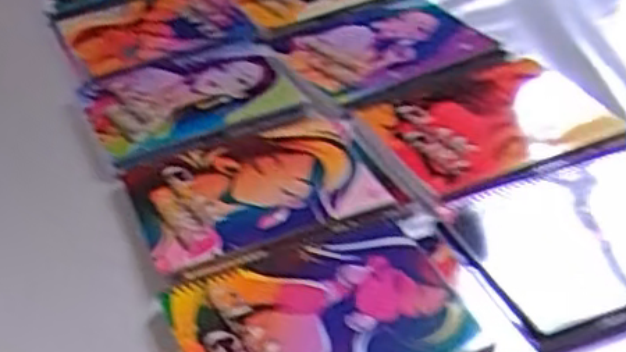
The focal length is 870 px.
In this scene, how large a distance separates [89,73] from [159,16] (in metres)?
0.113

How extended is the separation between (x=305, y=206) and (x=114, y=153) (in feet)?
0.646

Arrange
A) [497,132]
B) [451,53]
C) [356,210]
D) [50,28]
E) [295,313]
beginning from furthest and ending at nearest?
[50,28], [451,53], [497,132], [356,210], [295,313]

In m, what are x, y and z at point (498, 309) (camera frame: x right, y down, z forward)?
(0.131, 0.095, 0.623)

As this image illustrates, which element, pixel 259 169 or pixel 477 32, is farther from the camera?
pixel 477 32

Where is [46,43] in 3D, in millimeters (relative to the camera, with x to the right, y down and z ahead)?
(-297, -147, 954)

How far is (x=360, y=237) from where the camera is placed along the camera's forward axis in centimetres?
67.3

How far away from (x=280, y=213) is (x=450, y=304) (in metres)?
0.158

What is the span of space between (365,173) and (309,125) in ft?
0.277

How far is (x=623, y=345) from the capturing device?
591 mm

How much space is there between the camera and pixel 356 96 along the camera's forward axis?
2.689ft

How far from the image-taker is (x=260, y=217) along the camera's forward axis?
69.5 centimetres

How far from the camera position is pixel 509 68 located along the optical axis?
2.765 feet

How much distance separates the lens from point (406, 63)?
0.866 meters

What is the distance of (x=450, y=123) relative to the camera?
78.4cm

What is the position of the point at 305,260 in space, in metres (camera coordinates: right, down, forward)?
(-0.006, 0.064, 0.654)

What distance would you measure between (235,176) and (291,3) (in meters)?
0.291

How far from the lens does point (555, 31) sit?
90.4cm

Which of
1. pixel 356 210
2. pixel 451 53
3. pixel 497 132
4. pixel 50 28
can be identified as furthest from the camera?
pixel 50 28

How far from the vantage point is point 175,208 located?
71.0 centimetres

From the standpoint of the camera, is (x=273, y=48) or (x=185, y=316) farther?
(x=273, y=48)

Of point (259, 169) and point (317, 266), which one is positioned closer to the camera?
point (317, 266)

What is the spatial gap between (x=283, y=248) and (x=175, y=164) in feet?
0.487
